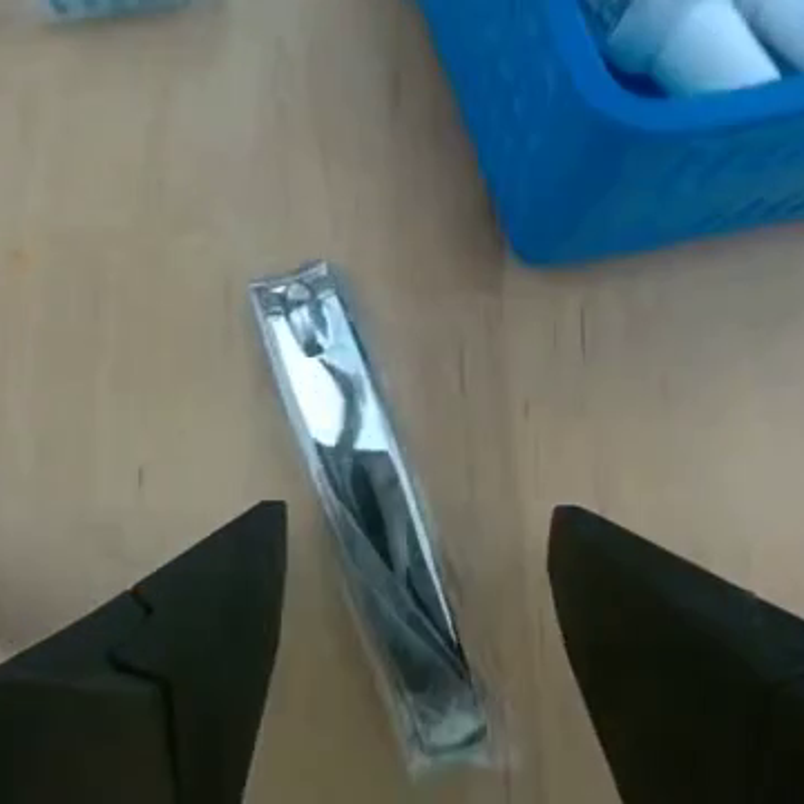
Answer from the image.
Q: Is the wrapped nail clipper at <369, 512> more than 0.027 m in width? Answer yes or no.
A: no
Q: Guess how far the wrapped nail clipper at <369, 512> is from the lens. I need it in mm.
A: ~108 mm
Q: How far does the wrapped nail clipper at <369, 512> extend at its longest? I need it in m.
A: ~0.079 m
